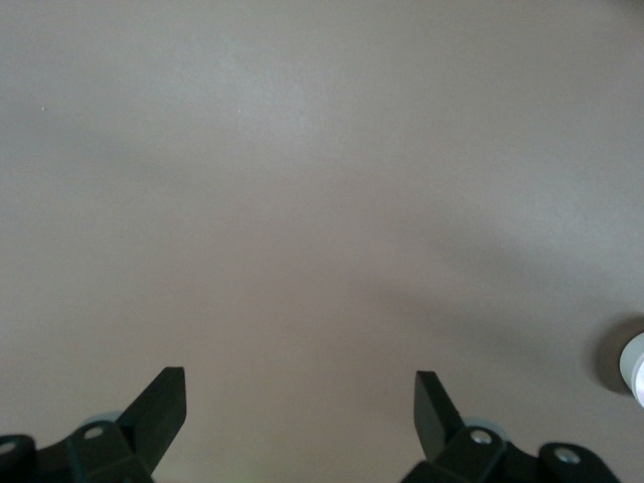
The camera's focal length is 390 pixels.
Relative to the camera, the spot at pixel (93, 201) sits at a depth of 22.6 inches.
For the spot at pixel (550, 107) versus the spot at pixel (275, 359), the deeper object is the spot at pixel (275, 359).
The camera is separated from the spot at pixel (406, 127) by 19.9 inches.
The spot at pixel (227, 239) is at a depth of 22.2 inches.
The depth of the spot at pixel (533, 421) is 22.2 inches.
